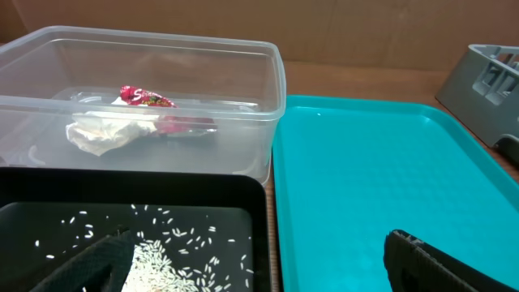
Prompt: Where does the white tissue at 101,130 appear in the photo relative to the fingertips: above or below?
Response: above

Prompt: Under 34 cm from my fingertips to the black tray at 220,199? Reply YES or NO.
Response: YES

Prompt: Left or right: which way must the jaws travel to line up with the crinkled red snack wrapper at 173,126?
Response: left

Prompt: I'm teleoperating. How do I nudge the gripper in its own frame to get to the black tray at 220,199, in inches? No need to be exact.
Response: left 2 in, down 4 in and forward 6 in

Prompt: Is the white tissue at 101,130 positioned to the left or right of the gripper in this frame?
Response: left

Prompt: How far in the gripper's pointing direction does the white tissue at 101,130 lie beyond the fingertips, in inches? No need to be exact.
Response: 7 in

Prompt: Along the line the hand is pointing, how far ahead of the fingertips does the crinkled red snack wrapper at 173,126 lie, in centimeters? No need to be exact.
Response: 16 cm

